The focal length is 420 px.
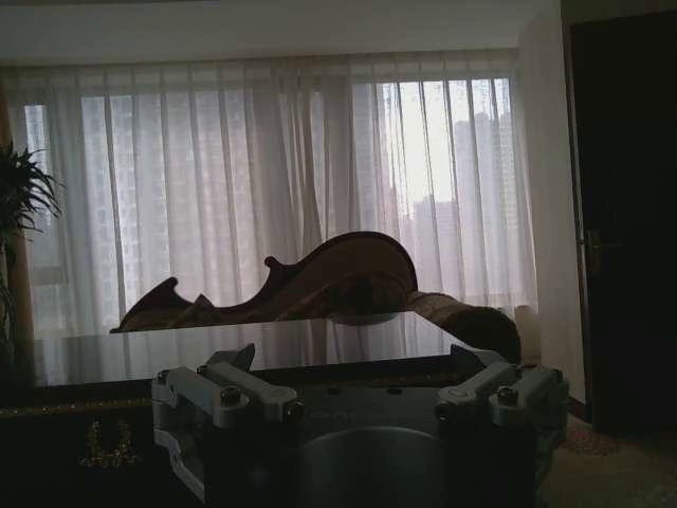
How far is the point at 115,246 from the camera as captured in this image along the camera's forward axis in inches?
109.58

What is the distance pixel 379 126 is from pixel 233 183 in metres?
1.10

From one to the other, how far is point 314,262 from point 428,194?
1.13m

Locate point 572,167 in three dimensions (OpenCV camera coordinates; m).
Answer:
(1.181, -0.440, 2.030)

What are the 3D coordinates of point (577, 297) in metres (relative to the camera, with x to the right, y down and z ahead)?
(1.246, 0.212, 2.105)

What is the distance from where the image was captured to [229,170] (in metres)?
2.83

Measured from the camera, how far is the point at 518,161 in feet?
9.73

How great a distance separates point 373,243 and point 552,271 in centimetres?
102.3

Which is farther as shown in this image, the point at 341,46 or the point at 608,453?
the point at 341,46

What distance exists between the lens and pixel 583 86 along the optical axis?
1945mm

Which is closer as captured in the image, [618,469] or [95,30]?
[618,469]

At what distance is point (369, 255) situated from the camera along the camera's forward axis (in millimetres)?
2242

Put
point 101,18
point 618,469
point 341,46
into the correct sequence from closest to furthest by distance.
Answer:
1. point 618,469
2. point 101,18
3. point 341,46

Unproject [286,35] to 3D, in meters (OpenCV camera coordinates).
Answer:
(-0.281, -1.294, 2.401)

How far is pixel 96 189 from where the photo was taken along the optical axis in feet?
9.10

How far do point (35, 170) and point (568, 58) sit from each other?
278.3 centimetres

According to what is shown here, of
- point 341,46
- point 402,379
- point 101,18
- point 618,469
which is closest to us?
point 402,379

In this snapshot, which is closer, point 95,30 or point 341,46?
point 95,30

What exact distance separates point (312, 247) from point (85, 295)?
1.57 m

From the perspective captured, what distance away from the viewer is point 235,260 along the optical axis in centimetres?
284.0

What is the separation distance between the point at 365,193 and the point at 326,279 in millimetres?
937

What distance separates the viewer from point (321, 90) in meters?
2.88

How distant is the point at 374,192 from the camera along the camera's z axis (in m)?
2.91
